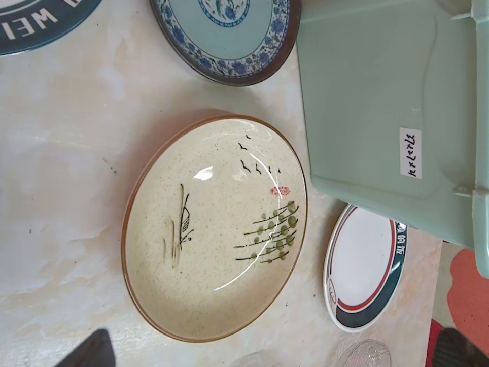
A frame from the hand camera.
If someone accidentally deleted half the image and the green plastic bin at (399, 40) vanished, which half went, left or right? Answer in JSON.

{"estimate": "right"}

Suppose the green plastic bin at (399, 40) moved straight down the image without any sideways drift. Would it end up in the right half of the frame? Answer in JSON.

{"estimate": "yes"}

